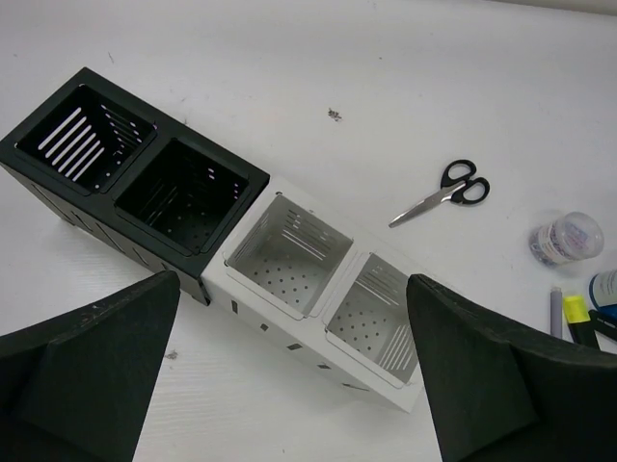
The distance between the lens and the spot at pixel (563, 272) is 485 mm.
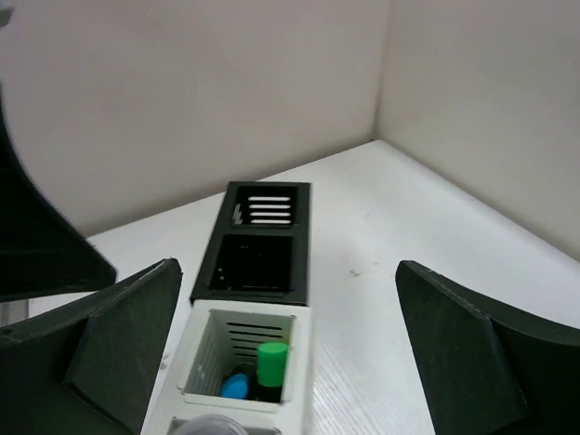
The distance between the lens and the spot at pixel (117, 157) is 568 mm.
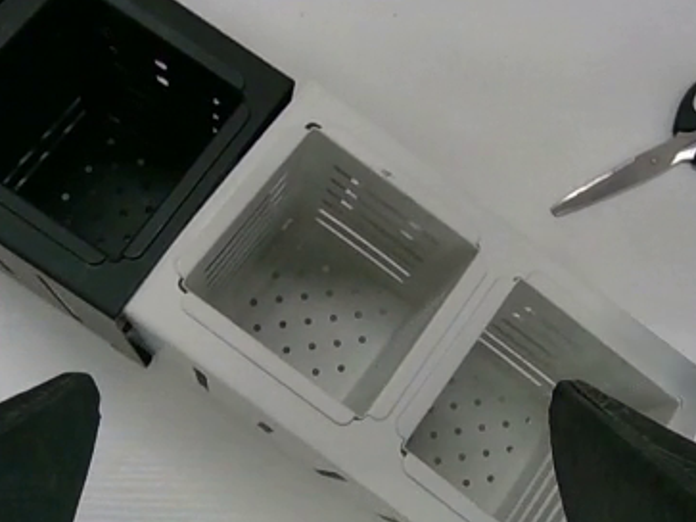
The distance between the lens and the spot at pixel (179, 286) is 244 mm.
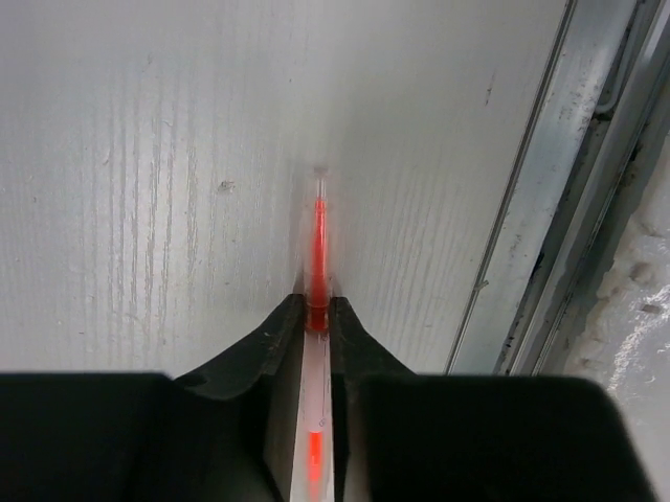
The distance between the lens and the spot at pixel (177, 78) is 118 mm.
